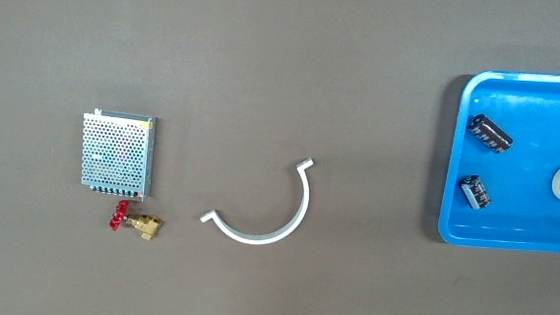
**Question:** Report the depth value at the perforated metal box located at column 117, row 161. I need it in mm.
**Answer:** Roughly 580 mm.

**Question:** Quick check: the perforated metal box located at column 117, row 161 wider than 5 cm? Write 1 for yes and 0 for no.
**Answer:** 1

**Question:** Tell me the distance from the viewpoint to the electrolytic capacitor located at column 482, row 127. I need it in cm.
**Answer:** Roughly 55.4 cm.

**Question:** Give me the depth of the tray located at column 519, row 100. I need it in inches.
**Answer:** Roughly 22.4 in.

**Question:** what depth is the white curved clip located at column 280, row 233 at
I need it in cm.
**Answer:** Roughly 61.0 cm.

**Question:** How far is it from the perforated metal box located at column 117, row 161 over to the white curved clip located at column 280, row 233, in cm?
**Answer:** Roughly 27.7 cm.

